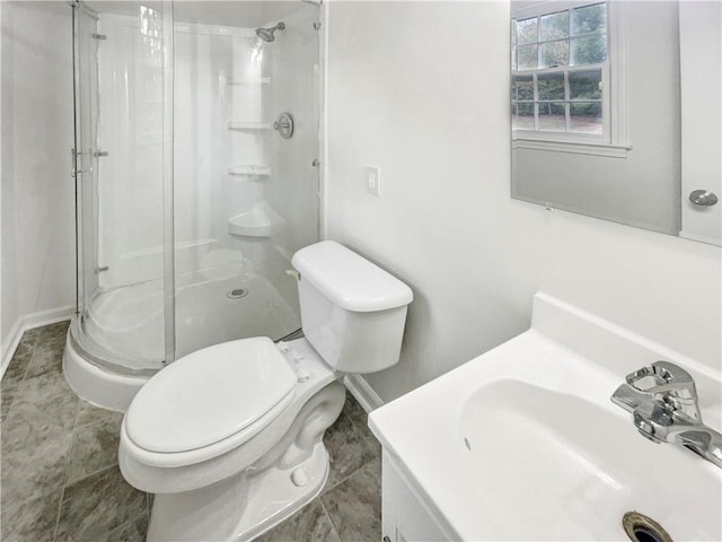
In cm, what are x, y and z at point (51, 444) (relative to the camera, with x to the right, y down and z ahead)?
(-120, 67, 149)

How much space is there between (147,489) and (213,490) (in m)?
0.26

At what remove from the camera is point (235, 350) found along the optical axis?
52.4 inches

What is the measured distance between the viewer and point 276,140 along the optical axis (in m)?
1.97

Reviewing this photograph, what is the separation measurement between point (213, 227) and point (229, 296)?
1.21 feet

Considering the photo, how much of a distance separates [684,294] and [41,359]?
2596mm

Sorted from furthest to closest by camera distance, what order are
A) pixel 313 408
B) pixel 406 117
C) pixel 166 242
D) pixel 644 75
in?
1. pixel 166 242
2. pixel 313 408
3. pixel 406 117
4. pixel 644 75

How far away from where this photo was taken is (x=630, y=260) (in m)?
0.73

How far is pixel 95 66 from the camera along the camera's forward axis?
1828 mm

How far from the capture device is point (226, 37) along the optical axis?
187cm

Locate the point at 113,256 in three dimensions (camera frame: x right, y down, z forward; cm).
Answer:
(-130, -7, 202)

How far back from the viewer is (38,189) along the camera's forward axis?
6.95ft

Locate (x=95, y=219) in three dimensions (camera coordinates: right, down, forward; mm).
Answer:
(-1387, -268, 2004)

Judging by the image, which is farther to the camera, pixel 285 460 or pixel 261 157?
pixel 261 157

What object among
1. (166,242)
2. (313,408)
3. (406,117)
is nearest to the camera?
(406,117)

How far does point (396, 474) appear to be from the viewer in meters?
0.62

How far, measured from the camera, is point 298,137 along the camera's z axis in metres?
1.89

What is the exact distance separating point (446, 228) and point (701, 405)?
0.69 m

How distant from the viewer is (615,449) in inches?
26.2

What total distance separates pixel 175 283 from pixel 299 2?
139 cm

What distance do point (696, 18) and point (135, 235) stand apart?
2214 millimetres

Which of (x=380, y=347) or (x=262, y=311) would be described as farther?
(x=262, y=311)

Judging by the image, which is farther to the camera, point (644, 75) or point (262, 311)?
point (262, 311)
